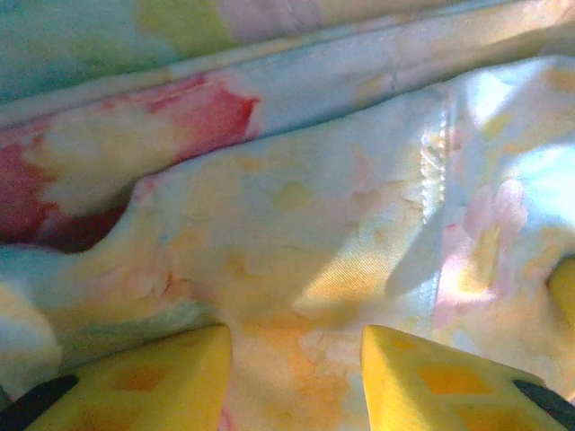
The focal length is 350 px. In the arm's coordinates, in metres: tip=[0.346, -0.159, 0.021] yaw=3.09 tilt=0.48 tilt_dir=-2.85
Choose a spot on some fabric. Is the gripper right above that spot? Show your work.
Fabric: pixel (382, 197)
Where the gripper would land: (286, 335)
Offset right in the picture: about 0.029 m
Offset up in the picture: about 0.037 m
Picture right, in the arm's axes = (cos(yaw), sin(yaw)) = (cos(3.09), sin(3.09)) = (-0.999, 0.052)
Picture up, in the arm's axes = (-sin(yaw), cos(yaw)) = (-0.052, -0.999)
Move = offset right * picture right + offset up * picture up = 0.029 * (-0.999, 0.052) + 0.037 * (-0.052, -0.999) = (-0.031, -0.035) m
New position = tip + move = (0.346, -0.159) + (-0.031, -0.035) = (0.315, -0.194) m
Length of the move = sqrt((-0.031)^2 + (-0.035)^2) = 0.047 m
Lined up (within 0.02 m)? 0.047 >= 0.02, so no
